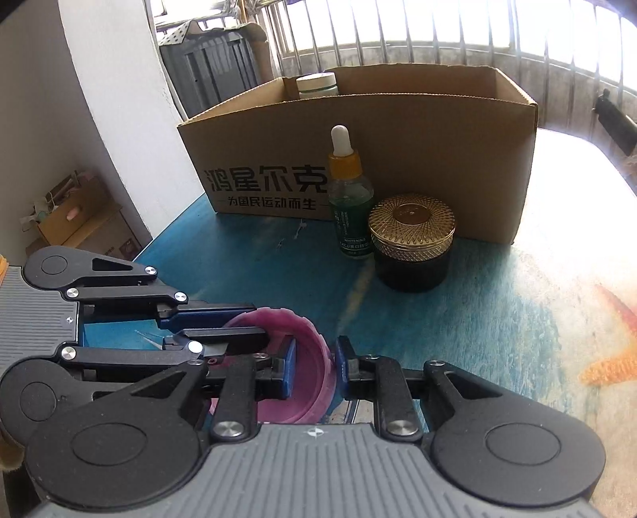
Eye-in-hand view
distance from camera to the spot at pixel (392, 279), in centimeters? Around 19.3 cm
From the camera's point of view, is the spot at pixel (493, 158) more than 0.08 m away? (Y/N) Y
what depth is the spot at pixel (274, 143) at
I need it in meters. Around 0.218 m
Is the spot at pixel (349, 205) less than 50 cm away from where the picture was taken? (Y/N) Y
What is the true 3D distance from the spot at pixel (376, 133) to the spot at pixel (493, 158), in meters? Around 0.078 m
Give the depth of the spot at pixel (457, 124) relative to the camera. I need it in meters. Around 0.150 m
